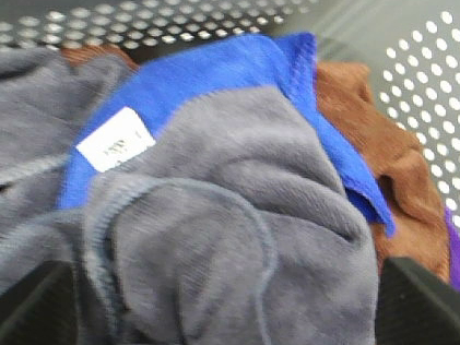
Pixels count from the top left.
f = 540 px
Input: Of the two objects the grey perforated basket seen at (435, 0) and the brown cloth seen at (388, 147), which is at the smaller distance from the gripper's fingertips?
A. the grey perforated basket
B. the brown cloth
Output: B
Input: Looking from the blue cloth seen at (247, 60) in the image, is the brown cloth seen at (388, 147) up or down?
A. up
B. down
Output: B
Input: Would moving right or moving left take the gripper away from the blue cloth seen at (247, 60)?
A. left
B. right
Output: A
